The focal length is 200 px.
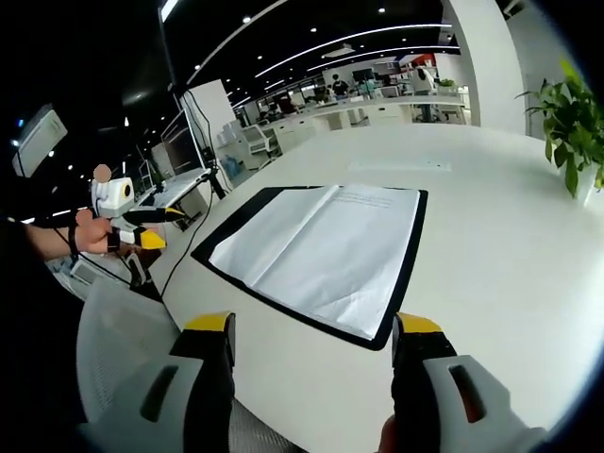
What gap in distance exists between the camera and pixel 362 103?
2313 mm

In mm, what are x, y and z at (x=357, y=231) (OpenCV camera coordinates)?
(75, 2, 311)

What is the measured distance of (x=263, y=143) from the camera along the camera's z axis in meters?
3.050

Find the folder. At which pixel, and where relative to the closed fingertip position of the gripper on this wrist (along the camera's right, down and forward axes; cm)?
(321, 245), offset (1.4, -3.8, 18.5)

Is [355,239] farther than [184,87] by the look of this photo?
No

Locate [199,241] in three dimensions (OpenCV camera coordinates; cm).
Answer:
(-31.0, 2.9, 49.8)

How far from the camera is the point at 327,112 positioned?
7.779 ft

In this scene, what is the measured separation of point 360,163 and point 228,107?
4.766 metres

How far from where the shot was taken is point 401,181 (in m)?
0.408

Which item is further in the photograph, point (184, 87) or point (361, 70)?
point (361, 70)

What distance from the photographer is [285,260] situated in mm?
312

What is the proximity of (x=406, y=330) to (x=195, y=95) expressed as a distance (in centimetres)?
504.5

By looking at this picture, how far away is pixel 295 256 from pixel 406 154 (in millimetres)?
472

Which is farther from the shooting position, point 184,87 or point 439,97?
point 184,87

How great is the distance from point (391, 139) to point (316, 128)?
2099 millimetres

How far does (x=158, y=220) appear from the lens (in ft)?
1.071

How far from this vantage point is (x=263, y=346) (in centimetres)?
21.2

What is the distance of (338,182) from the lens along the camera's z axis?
1.630 ft
